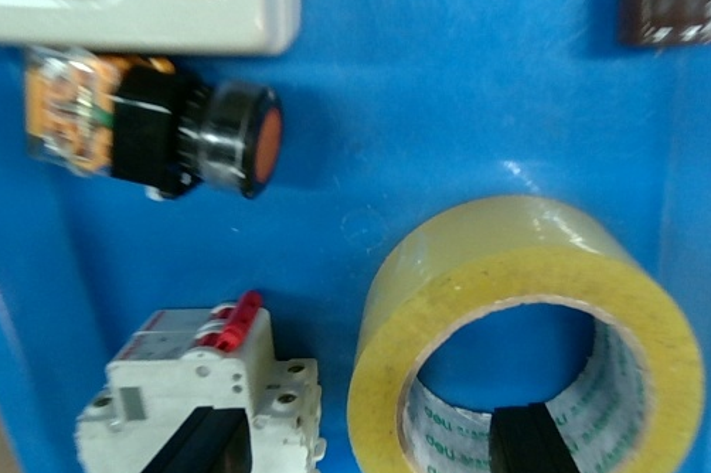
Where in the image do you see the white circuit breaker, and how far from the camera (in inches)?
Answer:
(174, 381), 7.0 inches
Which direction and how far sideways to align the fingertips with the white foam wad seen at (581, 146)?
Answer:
I don't see the white foam wad anywhere in the frame.
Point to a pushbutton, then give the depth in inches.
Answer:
(181, 138), 6.1 inches
